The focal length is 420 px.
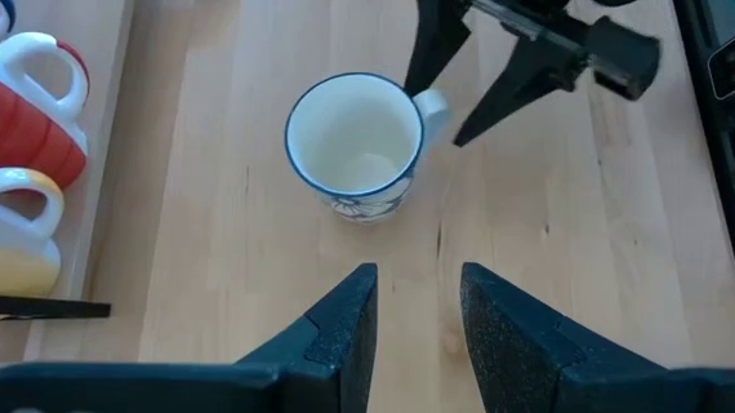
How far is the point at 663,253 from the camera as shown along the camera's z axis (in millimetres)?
325

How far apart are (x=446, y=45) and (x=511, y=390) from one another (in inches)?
10.05

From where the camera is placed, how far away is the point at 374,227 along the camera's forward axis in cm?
34.7

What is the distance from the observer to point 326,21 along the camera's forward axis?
41.1 centimetres

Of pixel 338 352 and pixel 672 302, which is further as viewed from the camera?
pixel 672 302

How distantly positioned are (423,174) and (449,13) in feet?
0.435

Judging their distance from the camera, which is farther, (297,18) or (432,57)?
(297,18)

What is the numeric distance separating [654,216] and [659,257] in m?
0.034

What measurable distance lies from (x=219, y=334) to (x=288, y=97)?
215 millimetres

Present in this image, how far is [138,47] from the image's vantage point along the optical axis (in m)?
0.417

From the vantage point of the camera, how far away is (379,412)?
12.06 inches

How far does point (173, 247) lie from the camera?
1.165 feet

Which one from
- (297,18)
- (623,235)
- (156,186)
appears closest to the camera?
(623,235)

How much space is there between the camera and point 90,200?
0.330 m

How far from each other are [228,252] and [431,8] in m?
0.242

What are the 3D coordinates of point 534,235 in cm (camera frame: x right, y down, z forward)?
(13.6, 2.4, 33.6)

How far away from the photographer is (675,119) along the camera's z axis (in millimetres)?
358

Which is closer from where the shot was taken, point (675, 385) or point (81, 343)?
point (675, 385)

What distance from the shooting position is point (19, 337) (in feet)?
1.122

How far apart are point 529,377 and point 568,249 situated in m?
0.297

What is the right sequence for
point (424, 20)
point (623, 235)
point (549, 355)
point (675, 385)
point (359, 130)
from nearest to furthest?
point (675, 385)
point (549, 355)
point (424, 20)
point (359, 130)
point (623, 235)

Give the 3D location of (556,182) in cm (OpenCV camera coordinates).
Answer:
(16.0, -2.0, 34.8)

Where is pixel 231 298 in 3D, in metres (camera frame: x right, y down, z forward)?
(-0.109, 0.074, 0.339)
